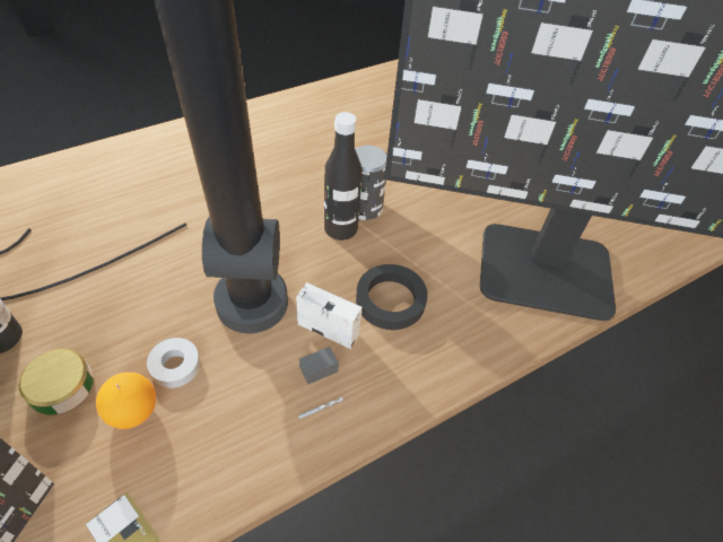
- what is distance between the box at (329, 315) and pixel (399, 312)
[cm] Return JSON.
- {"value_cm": 11.9}
- Tell me how far into the scene the box at (329, 315) sits, measured from the camera. [cm] Return JSON.
- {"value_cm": 78.7}
- The block at (319, 365) vs pixel (519, 272): is the first one farther from the camera? Return JSON.
- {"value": false}
- Now find how far the bottle at (342, 182) is from pixel (17, 438). [cm] Return JSON.
- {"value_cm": 56.4}
- Distance of the bottle at (342, 182) from the lens (cm)? Return JSON.
- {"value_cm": 85.6}
- Tell me which of pixel (2, 452) and pixel (399, 312) is more distant from the lens. Return JSON.
- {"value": "pixel (399, 312)"}
- When you look at this picture and think about how far things are from the camera, which would you say is nearer, pixel (101, 521) or the can at (372, 181)? Return JSON.
- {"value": "pixel (101, 521)"}
